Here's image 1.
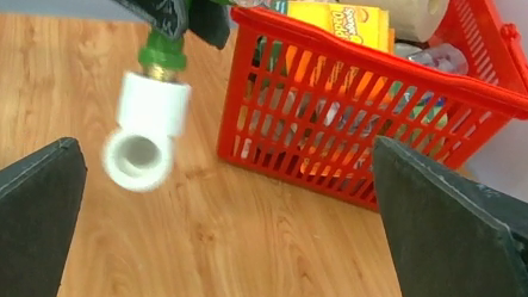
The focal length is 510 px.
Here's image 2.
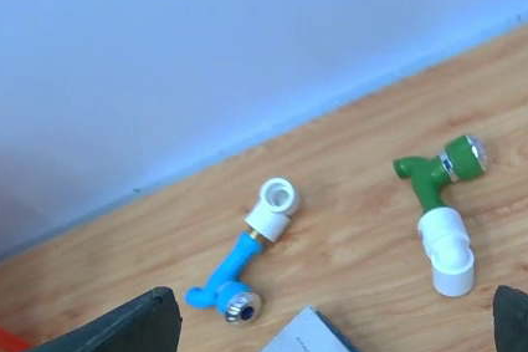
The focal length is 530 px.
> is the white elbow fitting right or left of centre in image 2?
right
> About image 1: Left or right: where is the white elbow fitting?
left
